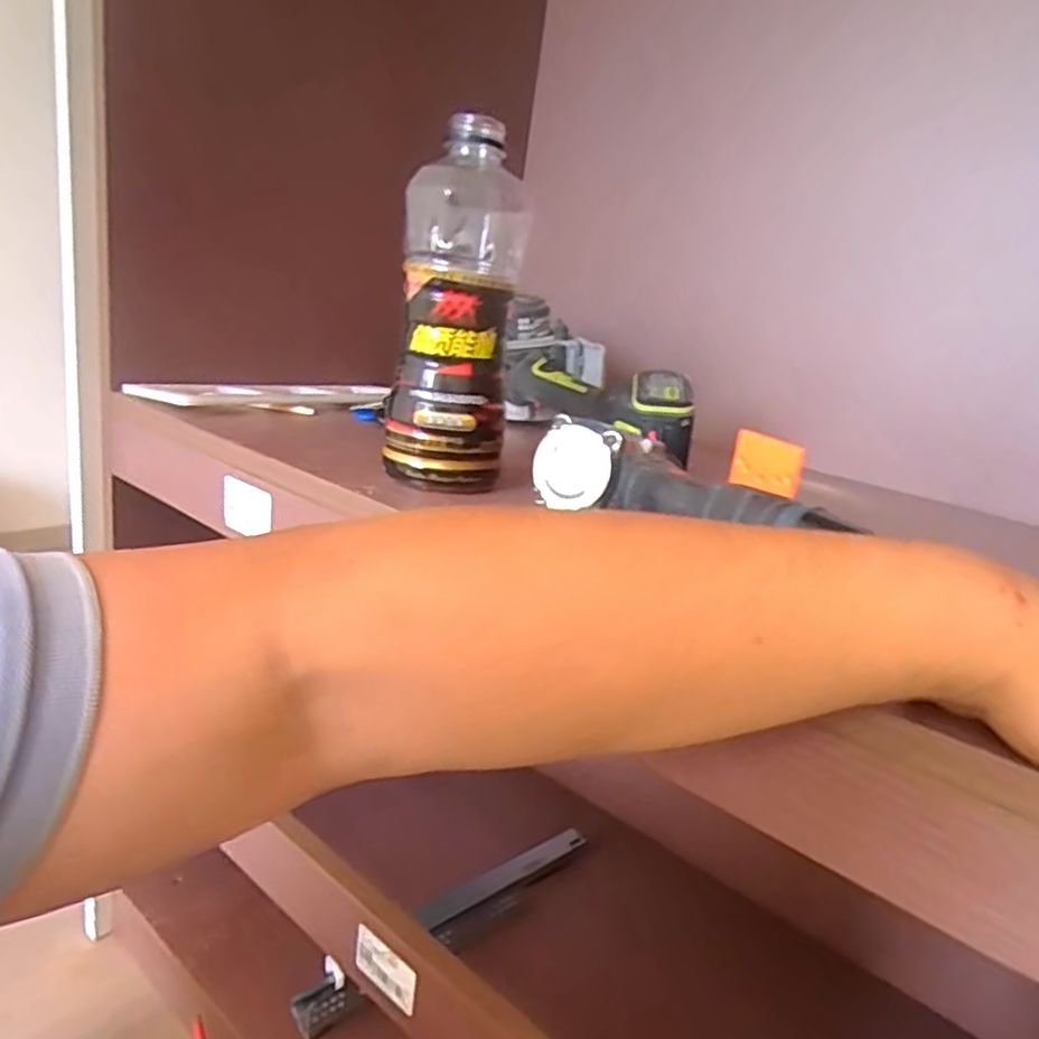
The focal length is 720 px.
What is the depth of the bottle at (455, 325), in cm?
49.8
